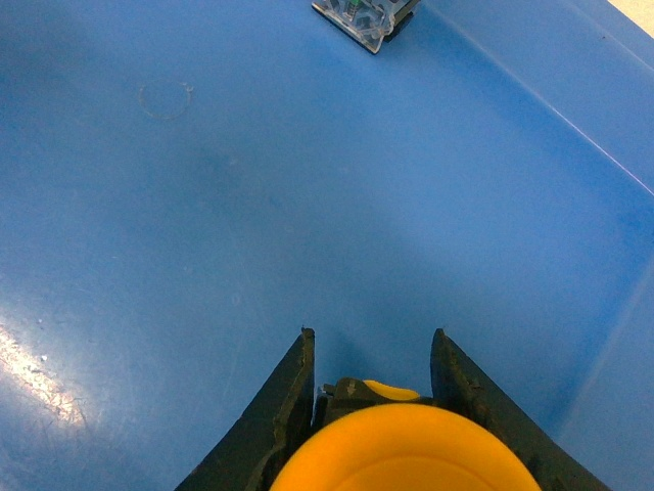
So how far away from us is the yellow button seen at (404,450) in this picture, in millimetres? 63 millimetres
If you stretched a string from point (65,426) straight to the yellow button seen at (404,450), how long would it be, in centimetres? 9.3 centimetres
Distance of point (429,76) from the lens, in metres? 0.157 metres
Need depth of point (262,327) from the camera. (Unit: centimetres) 12.1 centimetres
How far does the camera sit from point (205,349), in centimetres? 11.7 centimetres
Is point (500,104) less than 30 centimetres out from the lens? yep
